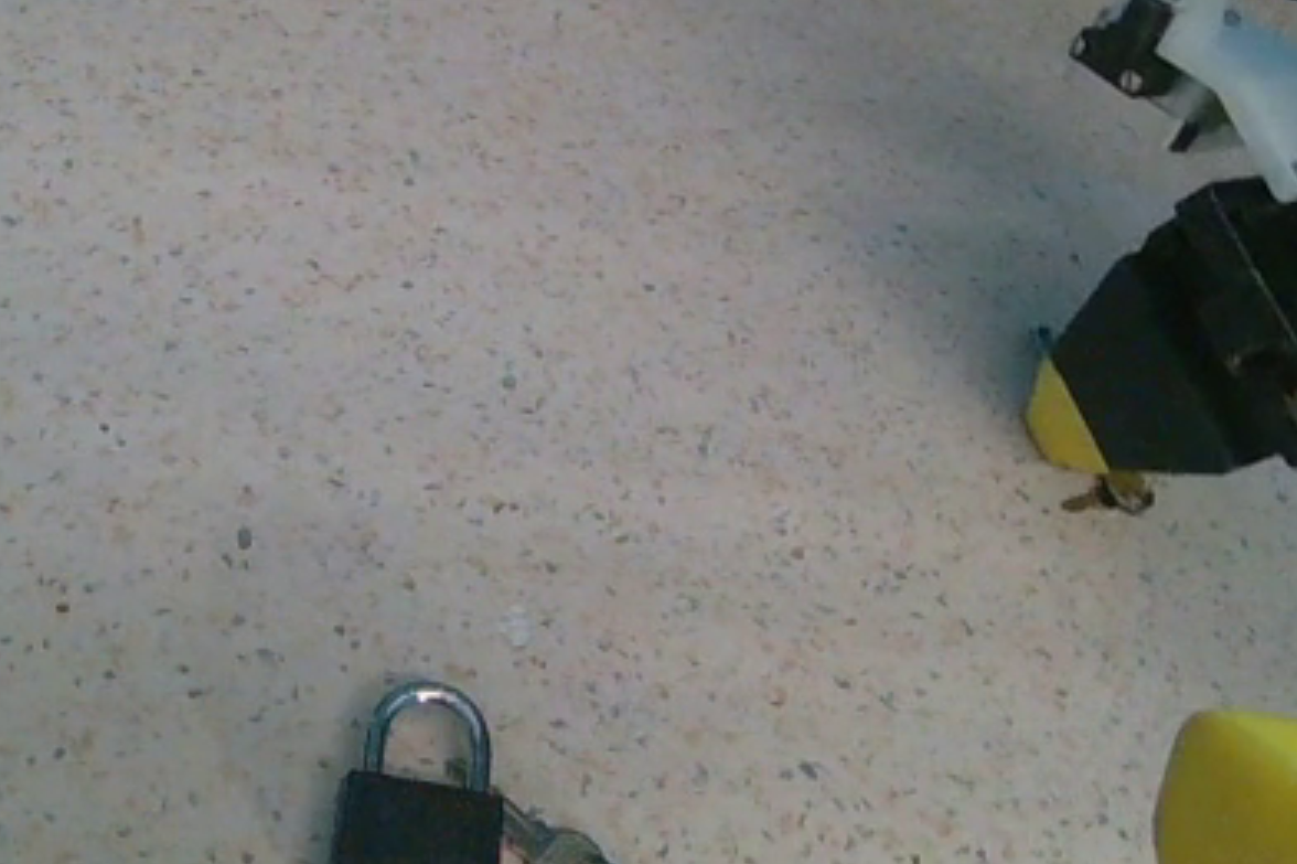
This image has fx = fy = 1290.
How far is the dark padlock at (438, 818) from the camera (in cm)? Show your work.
Real span ≈ 3.2 cm
Opposite edges: (338, 805), (502, 827)
Span in the image = sqrt((502 - 338)^2 + (827 - 805)^2) = 165 px
Distance = focal length * real span / span in the image = 1290 * 3.2 / 165 = 25.0 cm
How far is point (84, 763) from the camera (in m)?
0.243
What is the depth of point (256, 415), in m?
0.307
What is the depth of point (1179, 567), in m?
0.369
